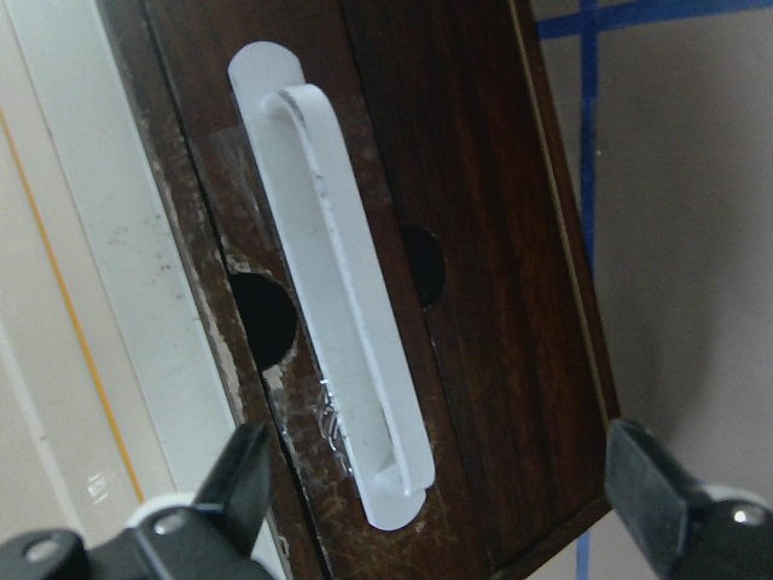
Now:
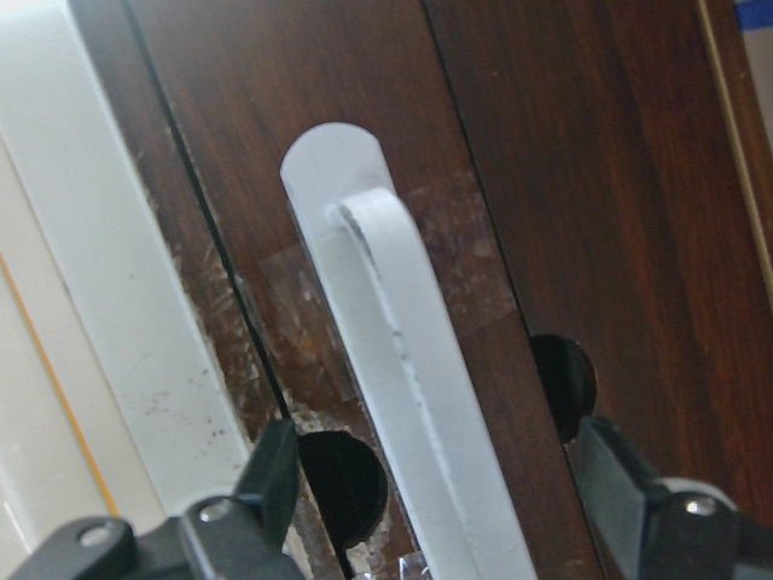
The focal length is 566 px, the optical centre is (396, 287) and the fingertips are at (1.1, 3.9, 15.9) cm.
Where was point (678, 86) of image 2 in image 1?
[499, 67]
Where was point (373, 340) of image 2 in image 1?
[293, 203]
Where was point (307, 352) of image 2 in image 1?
[241, 208]
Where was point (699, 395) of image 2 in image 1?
[514, 285]
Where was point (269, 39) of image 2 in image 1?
out of view
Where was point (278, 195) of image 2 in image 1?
[224, 87]
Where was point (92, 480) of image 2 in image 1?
[61, 299]
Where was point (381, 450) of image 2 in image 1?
[293, 290]
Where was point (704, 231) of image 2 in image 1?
[516, 169]
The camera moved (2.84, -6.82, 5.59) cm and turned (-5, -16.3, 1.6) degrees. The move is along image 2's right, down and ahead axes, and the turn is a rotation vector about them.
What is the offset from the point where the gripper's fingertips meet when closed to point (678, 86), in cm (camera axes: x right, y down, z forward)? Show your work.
Same point in image 1: (499, 67)
Lens distortion: small
Corrected for the turn = (499, 67) rotated by (5, 16.3, -1.6) degrees = (680, -24)
Disparity in y = -24 - 86 = -110 px
Pixels from centre = -24 - 287 = -311 px
Depth = (focal length * move down - pixels from centre * move ahead) / disparity = (566 * (-6.82) - (-311) * 5.59) / (-110) = (-3860.12 - (-1738.49)) / (-110) = -2121.63 / (-110) = 19.3 cm
Right of the camera = (x - centre x) * depth / focal length = (678 - 396) * 19.3 / 566 = 9.6 cm
Down from the camera = (y - centre y) * depth / focal length = (86 - 287) * 19.3 / 566 = -6.9 cm
From the fingertips = (right, down, depth) - fingertips = (9.6, -6.9, 19.3) - (1.1, 3.9, 15.9) = (8.5, -10.8, 3.4) cm
Between the fingers? no
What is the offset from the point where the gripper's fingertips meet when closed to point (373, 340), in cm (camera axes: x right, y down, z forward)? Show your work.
Same point in image 1: (293, 203)
Lens distortion: small
Corrected for the turn = (293, 203) rotated by (5, 16.3, -1.6) degrees = (452, 153)
Disparity in y = 153 - 340 = -187 px
Pixels from centre = 153 - 287 = -134 px
Depth = (focal length * move down - pixels from centre * move ahead) / disparity = (566 * (-6.82) - (-134) * 5.59) / (-187) = (-3860.12 - (-749.06)) / (-187) = -3111.06 / (-187) = 16.6 cm
Right of the camera = (x - centre x) * depth / focal length = (373 - 396) * 16.6 / 566 = -0.7 cm
Down from the camera = (y - centre y) * depth / focal length = (340 - 287) * 16.6 / 566 = 1.6 cm
From the fingertips = (right, down, depth) - fingertips = (-0.7, 1.6, 16.6) - (1.1, 3.9, 15.9) = (-1.8, -2.3, 0.7) cm
Between the fingers? no
